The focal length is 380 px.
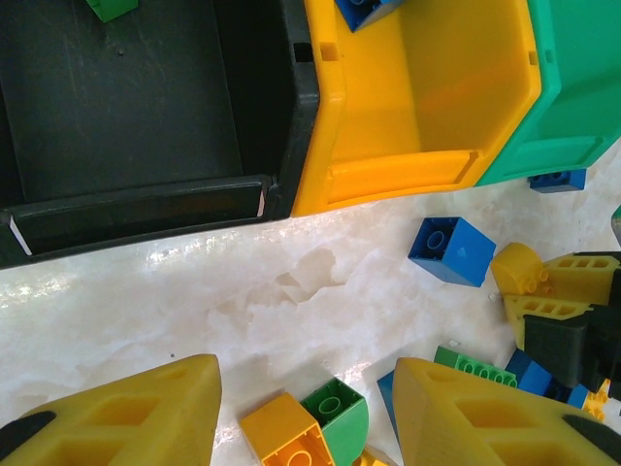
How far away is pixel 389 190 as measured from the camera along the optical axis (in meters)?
0.201

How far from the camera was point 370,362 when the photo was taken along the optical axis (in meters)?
0.248

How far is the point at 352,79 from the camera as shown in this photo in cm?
23.2

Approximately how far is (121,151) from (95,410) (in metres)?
0.141

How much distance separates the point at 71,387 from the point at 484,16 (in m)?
0.274

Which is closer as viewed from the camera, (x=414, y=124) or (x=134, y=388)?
(x=134, y=388)

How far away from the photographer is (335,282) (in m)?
0.236

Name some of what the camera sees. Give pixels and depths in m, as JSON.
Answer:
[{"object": "loose blue lego", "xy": [451, 250], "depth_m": 0.234}, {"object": "black bin", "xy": [126, 107], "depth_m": 0.179}, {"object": "orange-yellow bin", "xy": [438, 96], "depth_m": 0.231}]

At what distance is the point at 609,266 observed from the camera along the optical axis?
0.262 meters

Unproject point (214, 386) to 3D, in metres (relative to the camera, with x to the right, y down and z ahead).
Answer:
(-0.021, 0.035, 0.089)

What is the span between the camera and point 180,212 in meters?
0.153

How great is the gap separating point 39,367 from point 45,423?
0.139 metres

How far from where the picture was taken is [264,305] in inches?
8.52

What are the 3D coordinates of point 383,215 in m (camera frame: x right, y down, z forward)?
(0.052, -0.014, 0.250)

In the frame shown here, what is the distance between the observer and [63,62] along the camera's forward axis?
0.168 meters

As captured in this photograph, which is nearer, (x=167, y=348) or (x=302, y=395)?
(x=167, y=348)

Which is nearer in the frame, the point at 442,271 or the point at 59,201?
the point at 59,201

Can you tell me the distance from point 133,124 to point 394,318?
193mm
